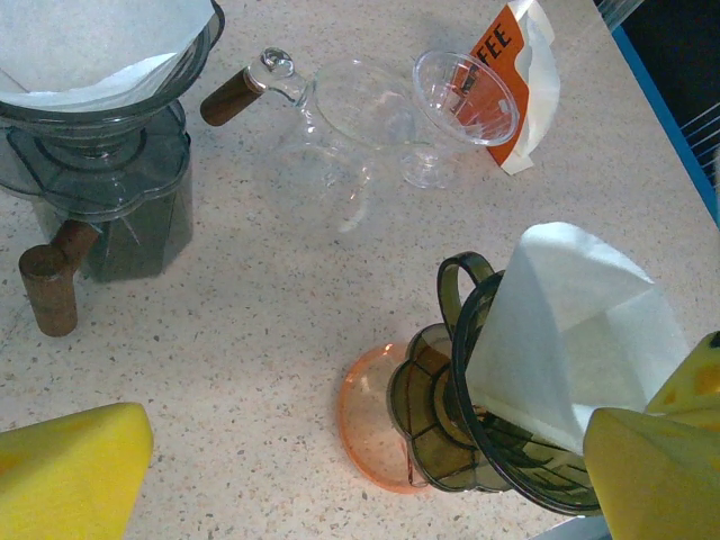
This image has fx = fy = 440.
which of the spot at pixel (622, 482) and the spot at pixel (692, 295) does the camera see from farther away
Answer:
spot at pixel (692, 295)
How far is it from the spot at pixel (104, 477) over to the spot at pixel (692, 295), in cm?
Answer:
63.4
The spot at pixel (37, 20) to the spot at pixel (622, 482), how far, in cm?
Answer:
25.8
Depth comparison between the spot at pixel (104, 477) and the spot at pixel (302, 149): which is farther?
Answer:
spot at pixel (302, 149)
Determine whether the spot at pixel (60, 523) is positioned at a distance of less than 4.3 cm from the camera.
Answer:
No.
how far away is the spot at pixel (37, 20) from the camera in this shot
Answer in cm.
Answer:
18.5
Camera distance of the spot at pixel (542, 307), in cm?
Answer:
16.3
